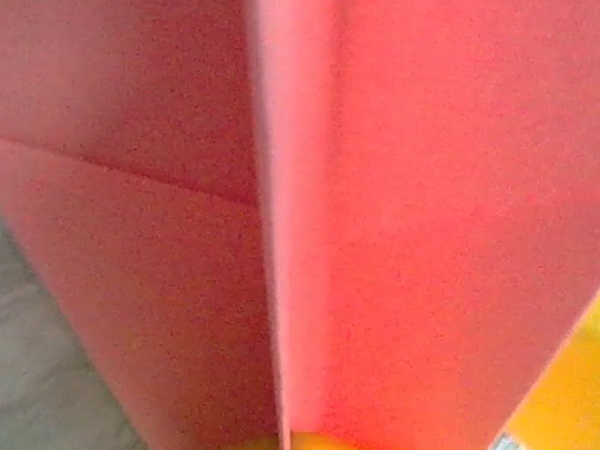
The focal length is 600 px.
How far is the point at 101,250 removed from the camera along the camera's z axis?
0.224 ft

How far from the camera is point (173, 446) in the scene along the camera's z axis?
0.08m

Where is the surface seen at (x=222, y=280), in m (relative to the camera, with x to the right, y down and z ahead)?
(-0.010, 0.007, 0.074)

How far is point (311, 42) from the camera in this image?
2.81 inches

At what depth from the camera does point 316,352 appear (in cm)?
8.1

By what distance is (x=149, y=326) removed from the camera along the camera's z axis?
74 mm

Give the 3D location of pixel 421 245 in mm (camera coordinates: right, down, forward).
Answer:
(15, 3, 75)

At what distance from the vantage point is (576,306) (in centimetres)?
7.6

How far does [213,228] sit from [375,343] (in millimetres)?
26

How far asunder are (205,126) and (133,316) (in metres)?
0.03

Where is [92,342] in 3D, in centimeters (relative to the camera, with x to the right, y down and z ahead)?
(-2.5, 1.4, 7.2)

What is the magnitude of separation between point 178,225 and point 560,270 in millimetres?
47

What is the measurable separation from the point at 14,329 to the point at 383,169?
4.7cm

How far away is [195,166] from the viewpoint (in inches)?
2.73

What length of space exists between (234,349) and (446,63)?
44 mm

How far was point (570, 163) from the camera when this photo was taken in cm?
7.2

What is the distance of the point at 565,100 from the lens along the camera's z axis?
0.07 meters
